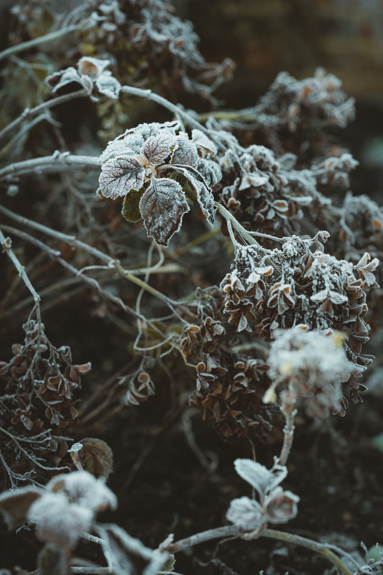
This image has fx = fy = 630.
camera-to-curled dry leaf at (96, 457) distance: 18 inches
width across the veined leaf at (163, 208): 1 inch
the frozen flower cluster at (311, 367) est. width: 2 inches
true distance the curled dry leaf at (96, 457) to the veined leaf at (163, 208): 8 inches
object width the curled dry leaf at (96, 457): 1 inch
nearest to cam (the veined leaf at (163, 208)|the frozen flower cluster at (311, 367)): the frozen flower cluster
